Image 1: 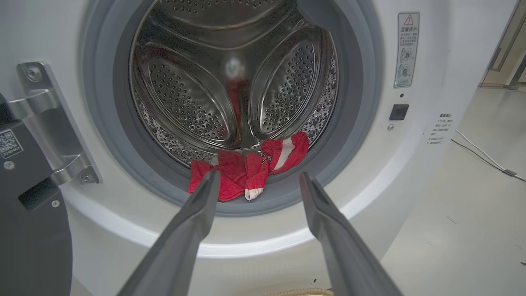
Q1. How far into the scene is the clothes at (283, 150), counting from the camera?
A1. ~13.6 in

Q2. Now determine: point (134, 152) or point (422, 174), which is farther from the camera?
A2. point (422, 174)

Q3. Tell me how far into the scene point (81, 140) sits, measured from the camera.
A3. ~8.0 in

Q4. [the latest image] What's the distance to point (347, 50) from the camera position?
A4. ~8.7 in

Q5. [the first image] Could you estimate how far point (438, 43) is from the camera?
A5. ~8.0 in

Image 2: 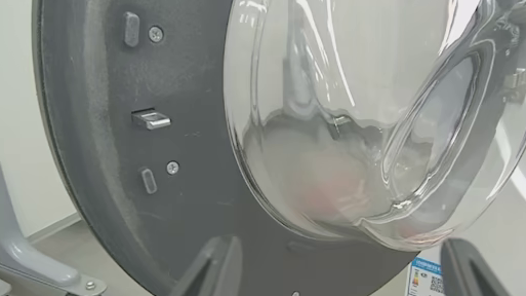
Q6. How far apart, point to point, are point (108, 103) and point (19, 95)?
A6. ~25.0 in

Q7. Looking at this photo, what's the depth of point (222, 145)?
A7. ~11.7 in

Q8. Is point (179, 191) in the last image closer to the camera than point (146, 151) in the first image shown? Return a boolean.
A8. false

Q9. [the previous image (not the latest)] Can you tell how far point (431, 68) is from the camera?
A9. ~8.7 in

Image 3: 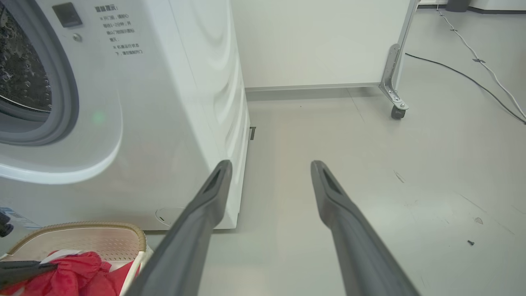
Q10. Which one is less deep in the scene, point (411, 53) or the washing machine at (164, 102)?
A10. the washing machine at (164, 102)

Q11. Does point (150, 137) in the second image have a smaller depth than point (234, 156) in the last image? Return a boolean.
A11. true

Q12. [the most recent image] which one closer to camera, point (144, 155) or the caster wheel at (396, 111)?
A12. point (144, 155)

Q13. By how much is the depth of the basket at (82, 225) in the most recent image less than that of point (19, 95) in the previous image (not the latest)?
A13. 17.7 in

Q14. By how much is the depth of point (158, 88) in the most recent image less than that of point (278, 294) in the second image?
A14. 5.8 in

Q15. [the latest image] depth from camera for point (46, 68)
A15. ~8.6 in

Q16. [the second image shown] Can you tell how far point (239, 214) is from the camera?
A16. ~12.6 in

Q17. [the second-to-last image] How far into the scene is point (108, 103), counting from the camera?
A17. ~9.8 in

